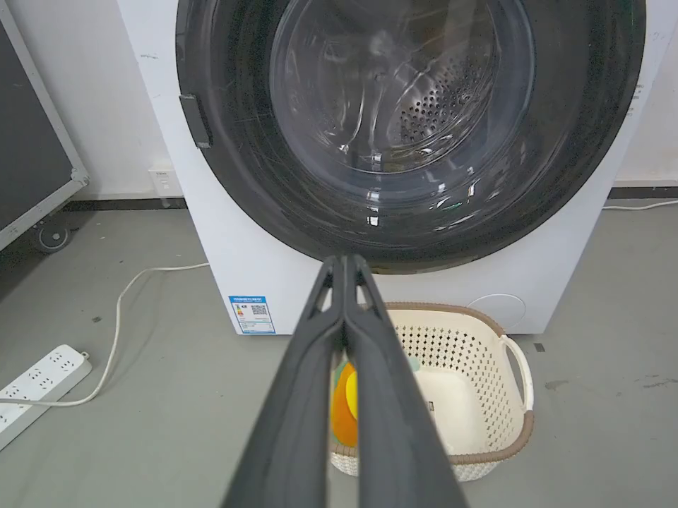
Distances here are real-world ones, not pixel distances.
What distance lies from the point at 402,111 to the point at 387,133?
36 mm

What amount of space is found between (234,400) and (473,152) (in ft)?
1.91

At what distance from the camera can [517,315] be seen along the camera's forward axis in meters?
0.62

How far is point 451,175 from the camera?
0.48m

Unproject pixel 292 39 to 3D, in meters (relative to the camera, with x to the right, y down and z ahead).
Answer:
(-0.055, -0.249, 0.390)

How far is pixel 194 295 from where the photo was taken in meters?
0.86

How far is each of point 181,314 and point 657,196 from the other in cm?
141.6

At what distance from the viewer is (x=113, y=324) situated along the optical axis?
817 mm

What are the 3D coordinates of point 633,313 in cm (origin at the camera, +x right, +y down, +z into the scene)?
(63.6, 13.0, 70.5)

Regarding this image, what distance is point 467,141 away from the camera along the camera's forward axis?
0.46m

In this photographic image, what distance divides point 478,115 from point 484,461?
43.0 cm

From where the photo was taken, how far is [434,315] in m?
0.58

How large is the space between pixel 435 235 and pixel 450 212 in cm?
3.8

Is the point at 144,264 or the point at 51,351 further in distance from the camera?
the point at 144,264

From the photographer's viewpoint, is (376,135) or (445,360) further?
(445,360)

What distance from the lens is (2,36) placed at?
795 millimetres

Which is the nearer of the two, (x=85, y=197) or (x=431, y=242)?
(x=431, y=242)

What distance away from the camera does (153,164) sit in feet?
3.61

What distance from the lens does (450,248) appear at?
47.9 cm

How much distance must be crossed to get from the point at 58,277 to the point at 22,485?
596 mm

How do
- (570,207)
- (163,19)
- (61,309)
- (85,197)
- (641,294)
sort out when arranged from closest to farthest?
(163,19) < (570,207) < (641,294) < (61,309) < (85,197)

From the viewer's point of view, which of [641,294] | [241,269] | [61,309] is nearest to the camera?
[241,269]

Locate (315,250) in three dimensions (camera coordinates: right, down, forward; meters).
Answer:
(-0.036, -0.005, 0.504)
